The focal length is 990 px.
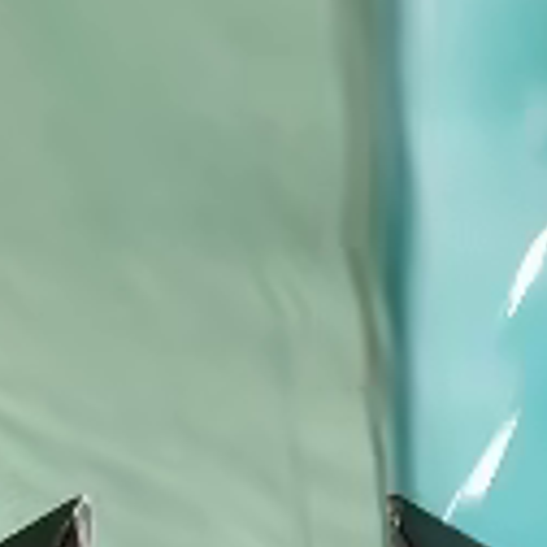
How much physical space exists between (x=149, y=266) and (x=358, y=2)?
8.8 centimetres

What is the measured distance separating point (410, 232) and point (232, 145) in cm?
4.8

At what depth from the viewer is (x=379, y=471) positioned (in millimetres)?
275

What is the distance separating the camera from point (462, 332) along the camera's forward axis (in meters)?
0.248

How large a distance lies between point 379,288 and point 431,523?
105 millimetres

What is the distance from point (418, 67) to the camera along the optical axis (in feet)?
0.731

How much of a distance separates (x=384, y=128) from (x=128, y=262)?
79 mm

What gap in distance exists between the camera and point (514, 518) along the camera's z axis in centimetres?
27.0

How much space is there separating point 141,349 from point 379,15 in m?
0.113

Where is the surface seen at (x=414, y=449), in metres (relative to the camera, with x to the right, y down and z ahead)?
(0.038, 0.047, 0.269)

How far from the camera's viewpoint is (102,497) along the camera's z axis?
1.024 ft

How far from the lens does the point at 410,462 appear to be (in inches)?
10.66

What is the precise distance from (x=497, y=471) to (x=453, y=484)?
1.3 centimetres

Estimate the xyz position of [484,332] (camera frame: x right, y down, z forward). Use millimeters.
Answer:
(51, 14, 247)

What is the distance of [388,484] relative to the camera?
0.907 feet

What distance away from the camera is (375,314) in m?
0.253

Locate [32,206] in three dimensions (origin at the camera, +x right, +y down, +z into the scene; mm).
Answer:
(-65, -18, 268)

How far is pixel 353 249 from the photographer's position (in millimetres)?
247
